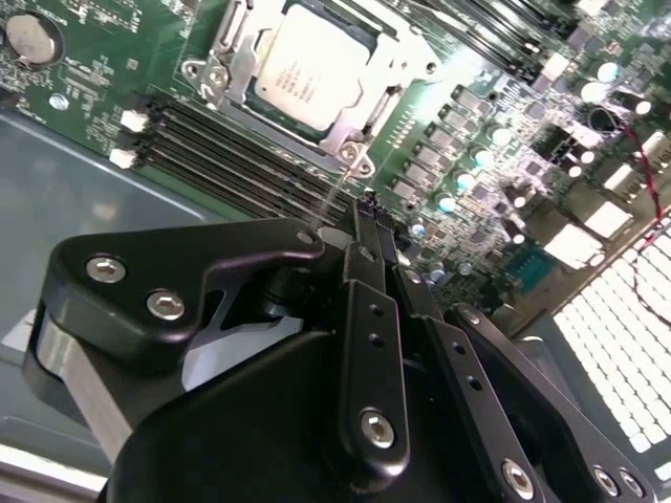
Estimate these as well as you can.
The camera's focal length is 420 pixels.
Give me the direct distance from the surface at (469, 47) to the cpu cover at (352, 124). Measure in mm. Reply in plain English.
roughly 61 millimetres

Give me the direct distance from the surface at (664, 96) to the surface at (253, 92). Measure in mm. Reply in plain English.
roughly 189 millimetres

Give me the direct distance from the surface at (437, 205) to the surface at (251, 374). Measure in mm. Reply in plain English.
roughly 165 millimetres

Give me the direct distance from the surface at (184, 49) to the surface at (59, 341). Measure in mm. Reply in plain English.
roughly 159 millimetres

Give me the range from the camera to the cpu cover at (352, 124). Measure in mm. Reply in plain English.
About 195 millimetres.

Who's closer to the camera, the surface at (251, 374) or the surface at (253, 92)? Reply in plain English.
The surface at (251, 374), it seems.

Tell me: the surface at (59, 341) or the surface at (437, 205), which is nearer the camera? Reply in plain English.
The surface at (59, 341), it seems.

